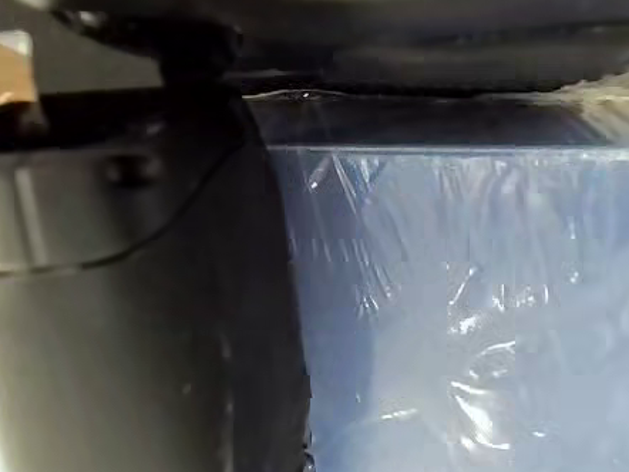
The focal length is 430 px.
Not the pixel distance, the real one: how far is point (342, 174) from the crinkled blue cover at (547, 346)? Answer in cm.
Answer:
5.7 cm
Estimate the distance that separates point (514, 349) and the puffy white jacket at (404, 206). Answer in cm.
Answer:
This photo doesn't show any puffy white jacket.
